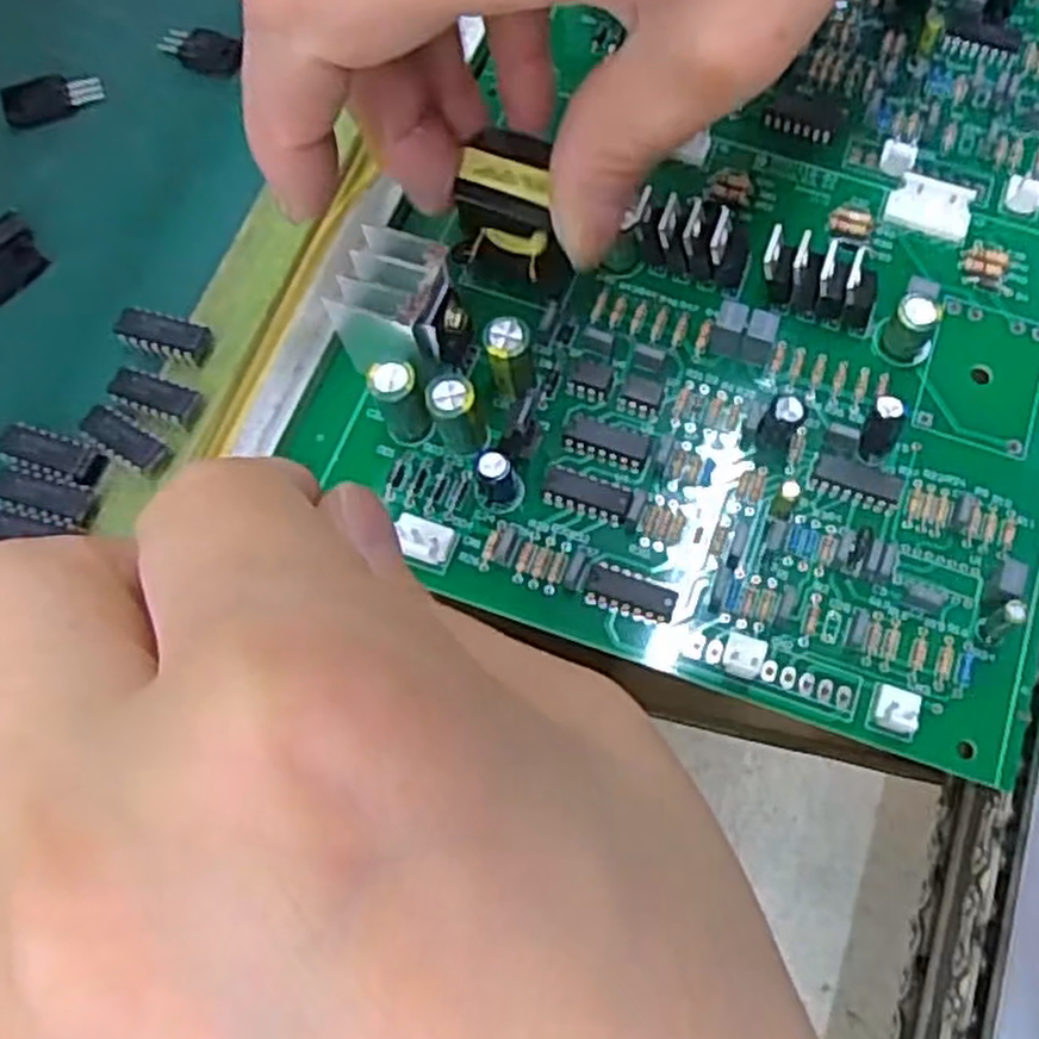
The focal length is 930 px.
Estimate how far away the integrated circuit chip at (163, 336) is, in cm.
19.2
